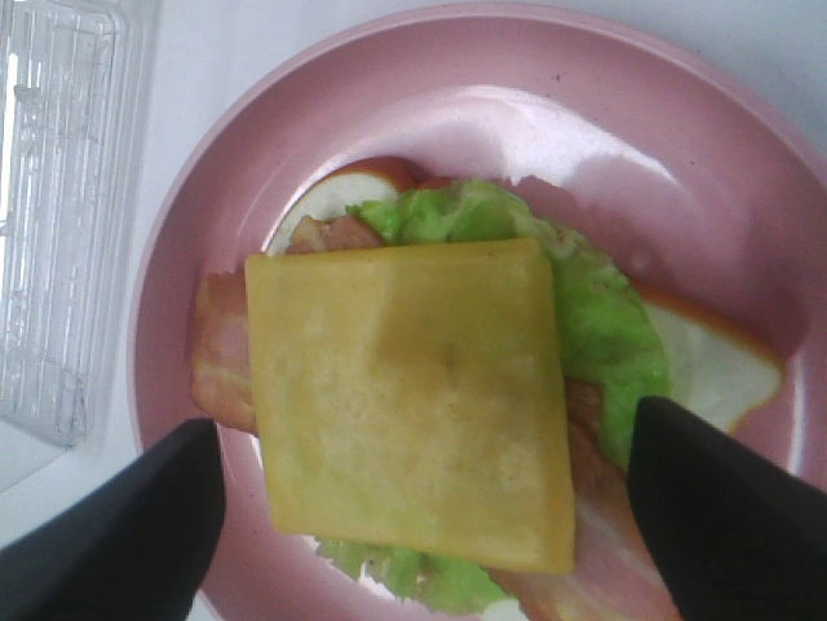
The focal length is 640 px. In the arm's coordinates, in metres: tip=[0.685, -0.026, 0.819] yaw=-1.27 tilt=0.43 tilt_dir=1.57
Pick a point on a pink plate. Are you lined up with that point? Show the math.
Pink plate: at (681, 174)
Going straight down, the gripper lands at: (474, 381)
Offset right in the picture: about 0.040 m
Offset up in the picture: about 0.049 m
Picture right, in the arm's axes = (cos(yaw), sin(yaw)) = (cos(-1.27), sin(-1.27)) = (0.296, -0.955)
Picture up, in the arm's axes = (-sin(yaw), cos(yaw)) = (0.955, 0.296)
Move = offset right * picture right + offset up * picture up = 0.040 * (0.296, -0.955) + 0.049 * (0.955, 0.296) = (0.059, -0.024) m
Goal = tip + move = (0.685, -0.026) + (0.059, -0.024) = (0.744, -0.050) m
Distance to move = sqrt(0.059^2 + (-0.024)^2) = 0.064 m
Lined up (within 0.02 m)? 0.064 >= 0.02, so no
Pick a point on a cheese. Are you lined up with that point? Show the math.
Cheese: at (408, 404)
Going straight down, the gripper lands at: (474, 381)
Offset right in the picture: about -0.017 m
Offset up in the picture: about -0.008 m
Picture right, in the arm's axes = (cos(yaw), sin(yaw)) = (cos(-1.27), sin(-1.27)) = (0.296, -0.955)
Picture up, in the arm's axes = (-sin(yaw), cos(yaw)) = (0.955, 0.296)
Move = offset right * picture right + offset up * picture up = -0.017 * (0.296, -0.955) + (-0.008) * (0.955, 0.296) = (-0.013, 0.014) m
Goal = tip + move = (0.685, -0.026) + (-0.013, 0.014) = (0.672, -0.012) m
Distance to move = sqrt((-0.013)^2 + 0.014^2) = 0.019 m
Lined up (within 0.02 m)? 0.019 < 0.02, so yes
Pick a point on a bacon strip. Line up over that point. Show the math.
Bacon strip: at (615, 585)
Going straight down, the gripper lands at: (474, 381)
Offset right in the picture: about 0.035 m
Offset up in the picture: about -0.045 m
Picture right, in the arm's axes = (cos(yaw), sin(yaw)) = (cos(-1.27), sin(-1.27)) = (0.296, -0.955)
Picture up, in the arm's axes = (-sin(yaw), cos(yaw)) = (0.955, 0.296)
Move = offset right * picture right + offset up * picture up = 0.035 * (0.296, -0.955) + (-0.045) * (0.955, 0.296) = (-0.033, -0.047) m
Goal = tip + move = (0.685, -0.026) + (-0.033, -0.047) = (0.652, -0.073) m
Distance to move = sqrt((-0.033)^2 + (-0.047)^2) = 0.057 m
Lined up already (within 0.02 m)? 0.057 >= 0.02, so no
